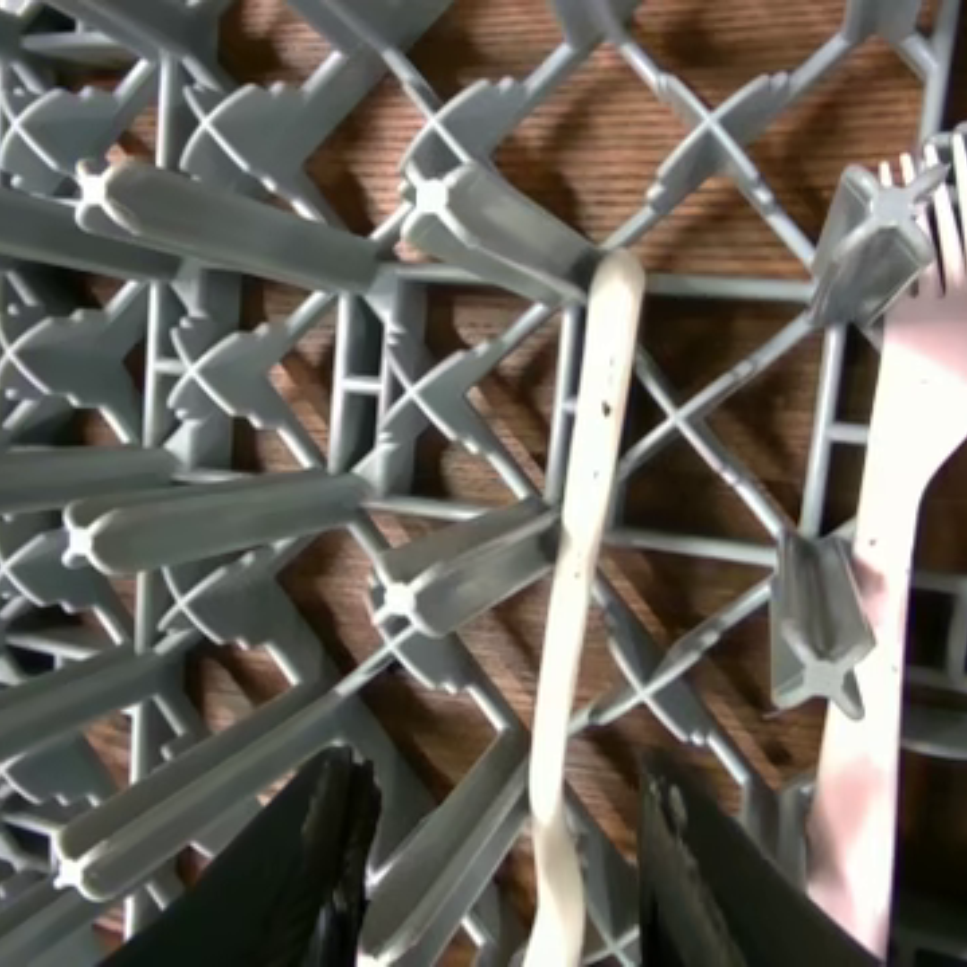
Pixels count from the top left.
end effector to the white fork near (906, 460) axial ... 2.4 in
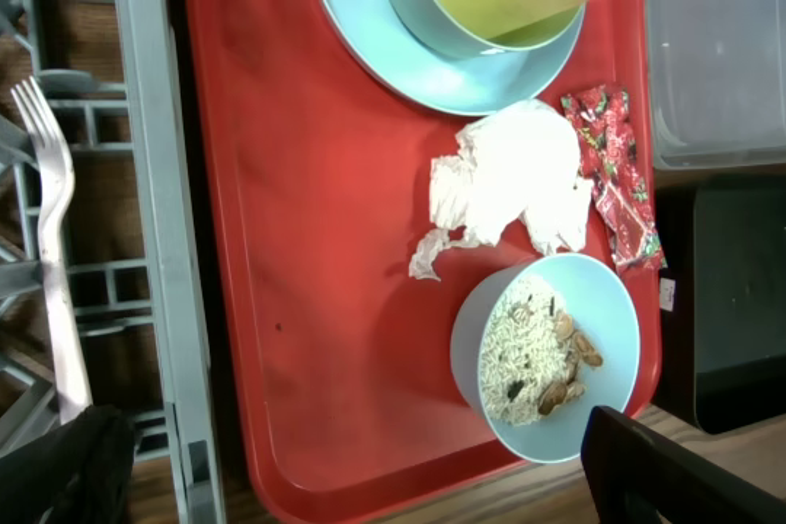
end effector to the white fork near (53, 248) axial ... 3.8 in
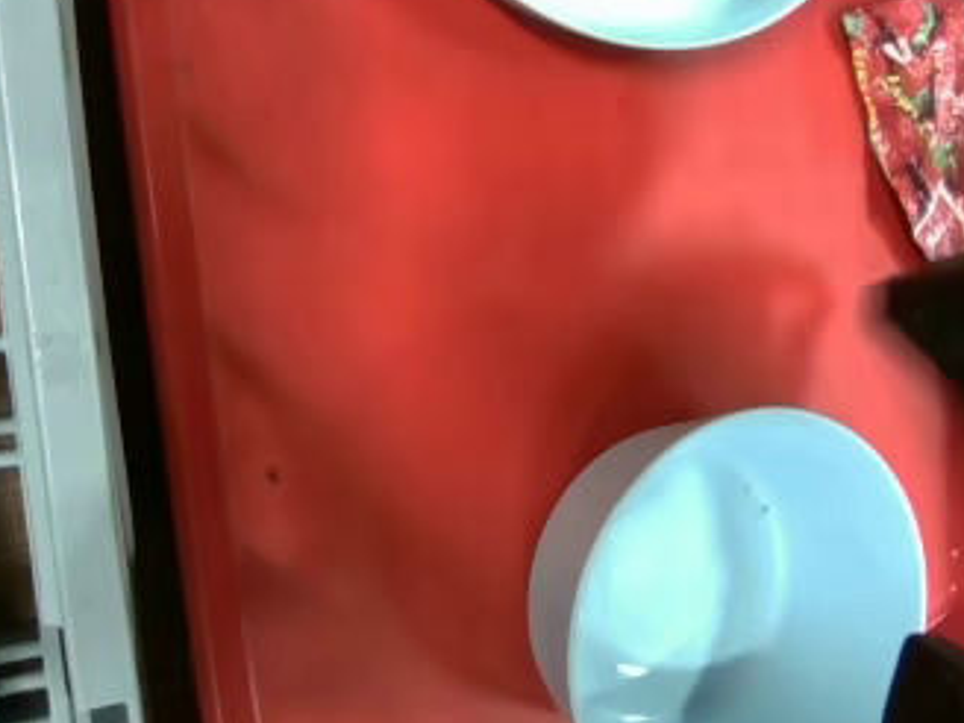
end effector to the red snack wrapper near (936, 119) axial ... 9.9 in
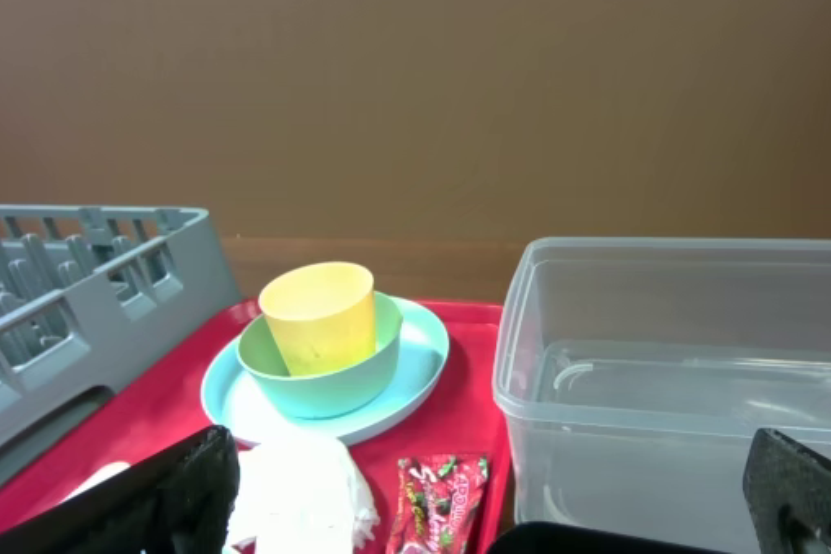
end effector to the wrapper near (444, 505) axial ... 5.4 in
